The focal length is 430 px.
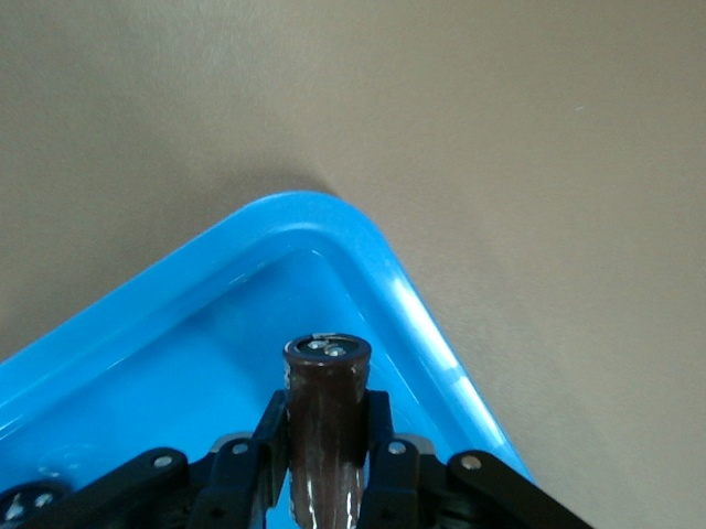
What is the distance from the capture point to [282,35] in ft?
0.56

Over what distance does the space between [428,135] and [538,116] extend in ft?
0.16

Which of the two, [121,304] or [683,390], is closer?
[121,304]

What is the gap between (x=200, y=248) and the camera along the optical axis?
0.15 meters

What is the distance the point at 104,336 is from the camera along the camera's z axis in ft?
0.49

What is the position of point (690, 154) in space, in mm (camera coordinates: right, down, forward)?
(154, -53, 195)

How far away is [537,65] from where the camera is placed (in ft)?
0.60

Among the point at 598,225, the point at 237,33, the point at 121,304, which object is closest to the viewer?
the point at 121,304

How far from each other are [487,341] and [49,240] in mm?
194

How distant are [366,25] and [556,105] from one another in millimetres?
89

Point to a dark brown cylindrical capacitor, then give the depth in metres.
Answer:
(327, 408), 0.129 metres

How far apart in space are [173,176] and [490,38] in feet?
0.47

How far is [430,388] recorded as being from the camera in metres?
0.18

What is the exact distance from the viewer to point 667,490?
22.4 centimetres

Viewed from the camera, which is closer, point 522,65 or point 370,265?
point 370,265

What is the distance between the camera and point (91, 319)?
14.8 cm

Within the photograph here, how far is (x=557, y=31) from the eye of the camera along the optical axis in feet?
0.59

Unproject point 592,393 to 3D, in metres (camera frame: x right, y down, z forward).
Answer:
(0.117, 0.062, 0.210)
